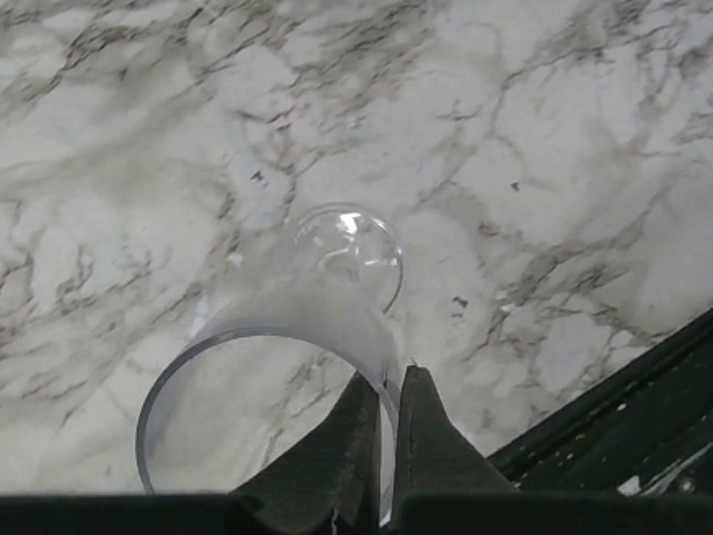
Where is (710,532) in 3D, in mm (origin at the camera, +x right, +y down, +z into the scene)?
(18, 14, 30)

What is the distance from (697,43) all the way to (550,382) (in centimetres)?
25.1

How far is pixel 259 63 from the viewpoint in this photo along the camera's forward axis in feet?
1.20

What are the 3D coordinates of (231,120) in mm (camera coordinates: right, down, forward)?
(-67, -79, 362)

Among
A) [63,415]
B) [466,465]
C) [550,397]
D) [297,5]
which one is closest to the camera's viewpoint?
[466,465]

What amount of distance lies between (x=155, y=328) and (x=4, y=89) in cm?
13.8

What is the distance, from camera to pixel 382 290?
0.38 m

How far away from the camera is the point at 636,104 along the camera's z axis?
1.346 ft

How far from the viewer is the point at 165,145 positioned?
355 millimetres

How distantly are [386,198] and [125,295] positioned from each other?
15.0cm

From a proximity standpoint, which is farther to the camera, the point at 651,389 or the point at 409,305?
the point at 651,389

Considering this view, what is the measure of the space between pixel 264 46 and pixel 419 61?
88mm

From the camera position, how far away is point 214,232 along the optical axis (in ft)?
1.18

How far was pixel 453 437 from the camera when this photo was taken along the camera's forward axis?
98mm

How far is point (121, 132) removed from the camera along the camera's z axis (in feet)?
1.15

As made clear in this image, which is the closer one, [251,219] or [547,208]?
[251,219]

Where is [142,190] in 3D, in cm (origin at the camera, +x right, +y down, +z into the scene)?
(-11.1, -4.0, 35.3)

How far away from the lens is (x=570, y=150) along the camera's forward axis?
1.314 ft

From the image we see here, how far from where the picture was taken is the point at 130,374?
34.9cm

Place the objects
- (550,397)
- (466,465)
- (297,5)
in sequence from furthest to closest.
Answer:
(550,397) > (297,5) > (466,465)

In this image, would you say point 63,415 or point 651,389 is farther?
point 651,389

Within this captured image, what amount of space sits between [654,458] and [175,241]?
33.1 centimetres

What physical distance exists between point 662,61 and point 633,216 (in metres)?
0.11
